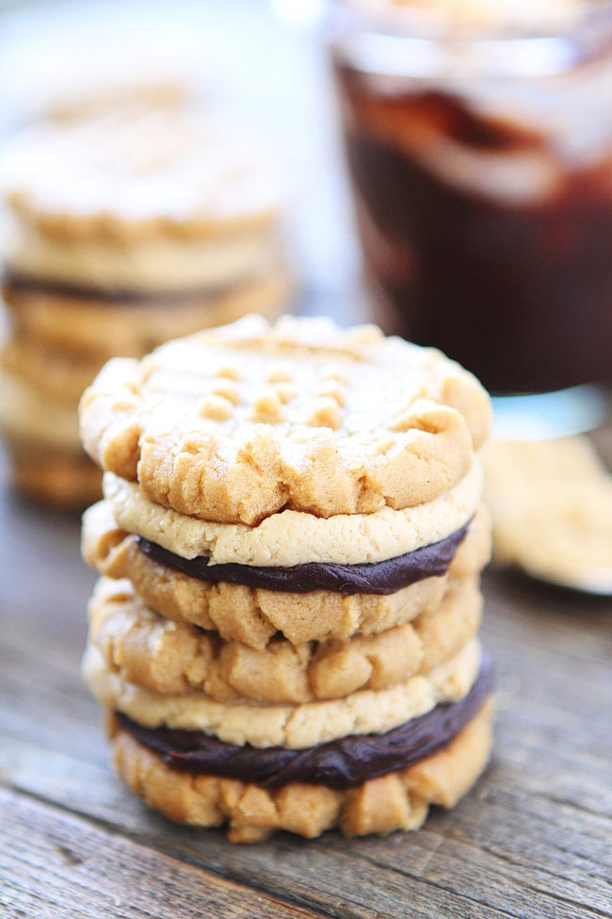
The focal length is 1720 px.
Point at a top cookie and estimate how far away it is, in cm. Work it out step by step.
Location: (286, 420)
Edges: (83, 420), (490, 418)
Span in pixels = sqrt((490 - 83)^2 + (420 - 418)^2) = 407 px
Actual span: about 5.9 cm
Distance from the camera = focal length * actual span / span in pixels = 1720 * 5.9 / 407 = 24.9 cm
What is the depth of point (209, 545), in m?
0.239
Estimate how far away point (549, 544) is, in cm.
33.0
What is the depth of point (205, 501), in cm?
23.7
